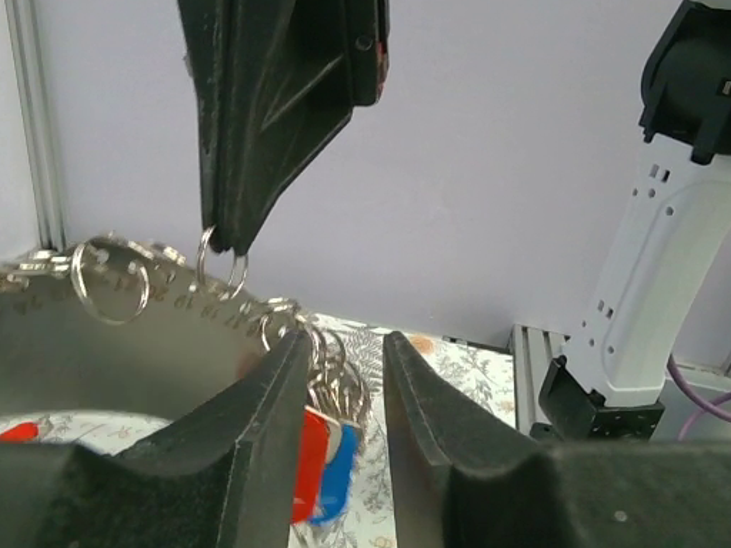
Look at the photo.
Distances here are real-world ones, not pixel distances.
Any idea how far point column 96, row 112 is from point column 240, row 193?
About 29.7 inches.

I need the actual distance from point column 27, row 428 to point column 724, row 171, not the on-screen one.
Looks like 23.8 inches.

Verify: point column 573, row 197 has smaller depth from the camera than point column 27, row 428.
No

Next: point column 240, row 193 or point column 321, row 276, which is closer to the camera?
Point column 240, row 193 is closer.

